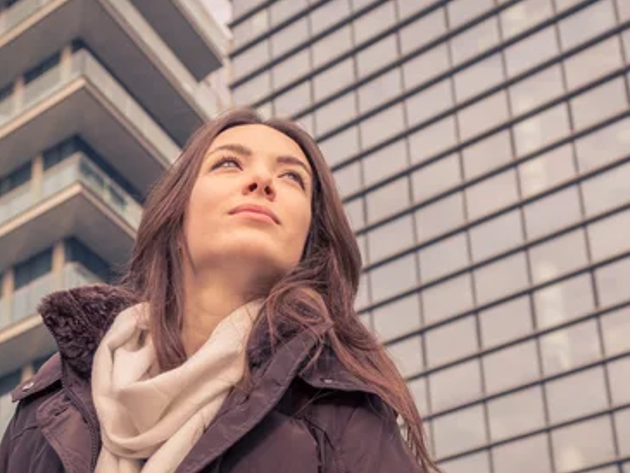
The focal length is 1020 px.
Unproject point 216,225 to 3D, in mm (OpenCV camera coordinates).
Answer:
(-239, -27, 2505)

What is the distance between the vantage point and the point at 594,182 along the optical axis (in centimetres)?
2400

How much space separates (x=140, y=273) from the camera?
9.24 ft

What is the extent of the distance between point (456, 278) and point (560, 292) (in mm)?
3084

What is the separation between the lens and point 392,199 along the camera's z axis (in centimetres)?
2798

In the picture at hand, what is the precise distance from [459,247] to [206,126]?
23394 millimetres

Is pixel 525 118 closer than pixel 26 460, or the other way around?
pixel 26 460

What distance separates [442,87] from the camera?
2812cm

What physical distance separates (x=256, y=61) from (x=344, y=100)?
4.82 meters

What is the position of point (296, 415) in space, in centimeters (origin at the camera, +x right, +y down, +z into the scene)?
(-4, 37, 211)

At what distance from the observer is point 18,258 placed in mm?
25906

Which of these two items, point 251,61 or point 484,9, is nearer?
point 484,9

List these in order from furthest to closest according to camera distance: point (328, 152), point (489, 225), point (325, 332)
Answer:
point (328, 152)
point (489, 225)
point (325, 332)

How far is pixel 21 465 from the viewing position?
231 cm

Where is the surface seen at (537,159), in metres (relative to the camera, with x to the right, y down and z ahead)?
(5.57, -1.92, 25.23)

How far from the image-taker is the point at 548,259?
944 inches

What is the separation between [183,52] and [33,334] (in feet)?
35.5

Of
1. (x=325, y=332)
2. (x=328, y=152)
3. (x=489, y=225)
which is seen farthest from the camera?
(x=328, y=152)

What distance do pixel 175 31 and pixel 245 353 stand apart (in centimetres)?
2840

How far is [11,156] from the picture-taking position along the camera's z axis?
26553 mm

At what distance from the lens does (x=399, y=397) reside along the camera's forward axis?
2163mm

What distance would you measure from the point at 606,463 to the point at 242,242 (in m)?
20.3

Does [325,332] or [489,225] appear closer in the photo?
[325,332]
